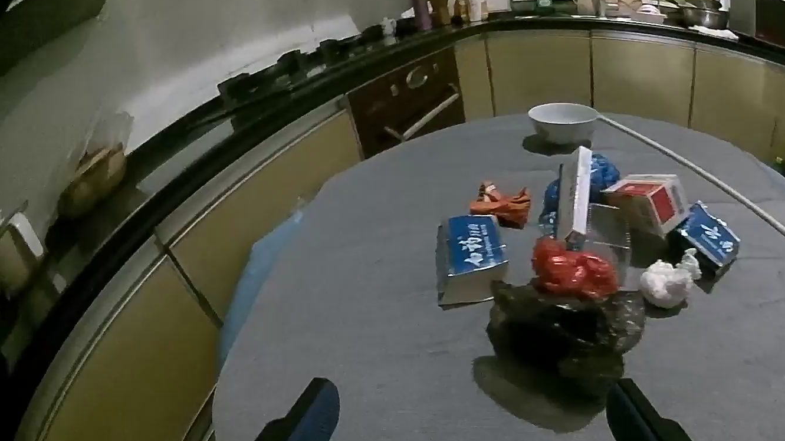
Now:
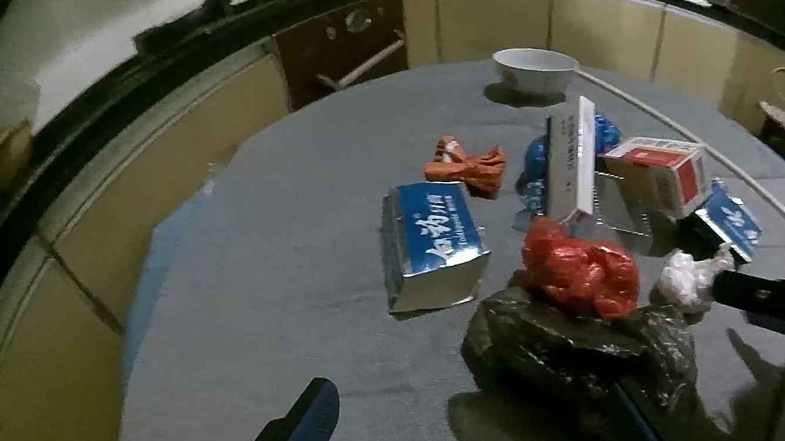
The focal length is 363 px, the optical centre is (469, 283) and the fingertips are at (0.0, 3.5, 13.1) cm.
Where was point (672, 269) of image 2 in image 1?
[649, 273]
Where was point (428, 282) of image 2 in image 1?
[464, 281]
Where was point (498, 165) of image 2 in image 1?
[525, 203]
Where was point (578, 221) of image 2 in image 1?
[575, 239]
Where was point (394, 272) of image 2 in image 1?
[443, 276]
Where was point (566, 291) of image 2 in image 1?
[559, 286]
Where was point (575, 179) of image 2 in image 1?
[573, 209]
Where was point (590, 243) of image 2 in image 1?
[580, 253]
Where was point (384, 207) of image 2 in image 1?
[438, 233]
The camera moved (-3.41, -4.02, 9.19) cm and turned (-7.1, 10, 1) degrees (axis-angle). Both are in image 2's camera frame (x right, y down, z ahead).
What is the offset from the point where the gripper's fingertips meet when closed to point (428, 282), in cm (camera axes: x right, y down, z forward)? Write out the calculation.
Match in image 1: (464, 281)
Lens distortion: small
Without the rotation = (464, 281) rotated by (7.1, -10, -1) degrees = (399, 236)
Disparity in y = 236 - 282 = -46 px
Pixels from centre = 236 - 283 = -47 px
Depth = (focal length * move down - pixels from centre * move ahead) / disparity = (363 * (-4.02) - (-47) * 9.19) / (-46) = (-1459.26 - (-431.93)) / (-46) = -1027.33 / (-46) = 22.3 cm
Right of the camera = (x - centre x) * depth / focal length = (428 - 469) * 22.3 / 363 = -2.5 cm
Down from the camera = (y - centre y) * depth / focal length = (282 - 283) * 22.3 / 363 = -0.1 cm
From the fingertips = (right, down, depth) - fingertips = (-2.5, -0.1, 22.3) - (0.0, 3.5, 13.1) = (-2.5, -3.6, 9.2) cm
Between the fingers? no
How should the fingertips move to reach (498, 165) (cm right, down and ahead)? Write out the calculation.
Match in image 1: (525, 203)
Lens distortion: small
Without the rotation = (525, 203) rotated by (7.1, -10, -1) degrees = (460, 155)
Disparity in x = 460 - 498 = -38 px
Pixels from centre = 460 - 469 = -9 px
Depth = (focal length * move right - pixels from centre * move ahead) / disparity = (363 * (-3.41) - (-9) * 9.19) / (-38) = (-1237.83 - (-82.71)) / (-38) = -1155.12 / (-38) = 30.4 cm
Right of the camera: about 2.5 cm
Down from the camera: about -10.3 cm
From the fingertips = (right, down, depth) - fingertips = (2.5, -10.3, 30.4) - (0.0, 3.5, 13.1) = (2.5, -13.8, 17.3) cm
Between the fingers? no
